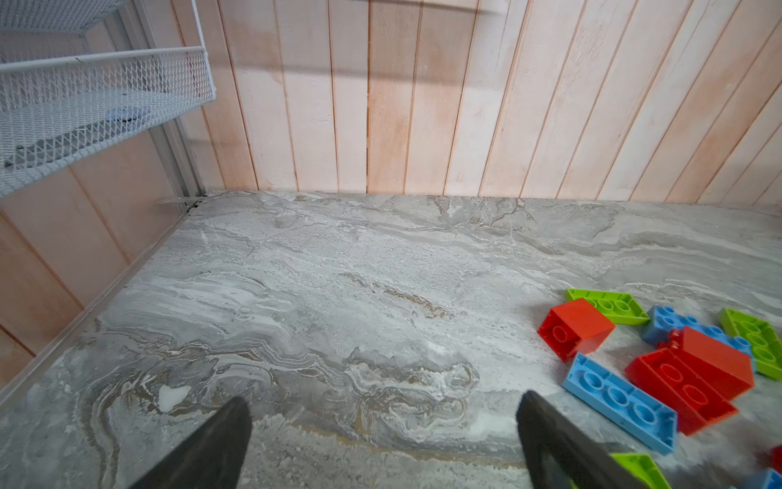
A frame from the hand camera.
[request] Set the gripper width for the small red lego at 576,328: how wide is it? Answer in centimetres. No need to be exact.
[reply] Approximately 5 centimetres.
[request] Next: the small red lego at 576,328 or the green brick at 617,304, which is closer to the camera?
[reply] The small red lego is closer.
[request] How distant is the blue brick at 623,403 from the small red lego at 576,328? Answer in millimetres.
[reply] I get 54 millimetres.
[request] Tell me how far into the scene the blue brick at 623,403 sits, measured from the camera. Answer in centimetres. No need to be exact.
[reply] Depth: 20 centimetres.
